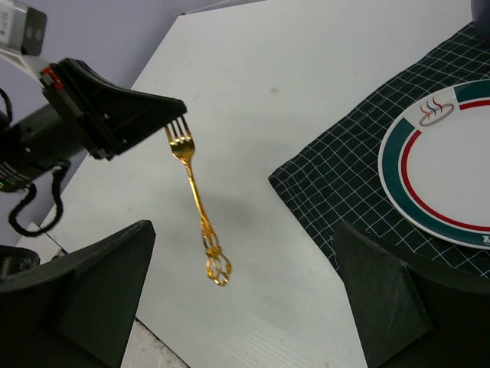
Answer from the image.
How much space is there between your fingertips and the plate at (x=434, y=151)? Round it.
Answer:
30 cm.
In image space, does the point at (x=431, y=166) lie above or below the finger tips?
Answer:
Above.
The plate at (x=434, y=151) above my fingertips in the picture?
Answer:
Yes.
